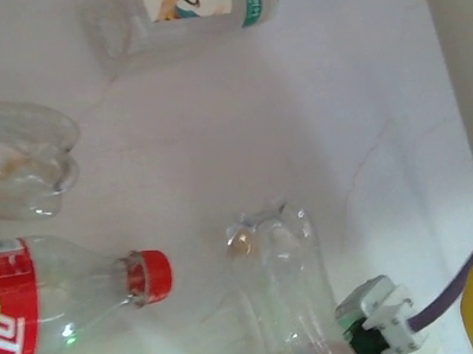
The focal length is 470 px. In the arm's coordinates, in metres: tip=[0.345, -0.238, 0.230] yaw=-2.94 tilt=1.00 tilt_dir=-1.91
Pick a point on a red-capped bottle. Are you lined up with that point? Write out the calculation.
Red-capped bottle: pixel (29, 290)
Where the gripper would land if lowered vertically: (16, 292)
Gap right in the image ~ 0.005 m
Gap up in the image ~ 0.001 m
Image right, in the arm's axes = (cos(yaw), sin(yaw)) = (cos(-2.94), sin(-2.94)) = (-0.980, -0.200)
Image up, in the arm's axes = (-sin(yaw), cos(yaw)) = (0.200, -0.980)
Move = gap right * image right + gap up * image up = 0.005 * (-0.980, -0.200) + 0.001 * (0.200, -0.980) = (-0.005, -0.002) m
Goal = tip + move = (0.345, -0.238) + (-0.005, -0.002) = (0.340, -0.240) m
Distance to move = sqrt((-0.005)**2 + (-0.002)**2) = 0.005 m
Lined up (within 0.02 m)? 0.005 < 0.02, so yes
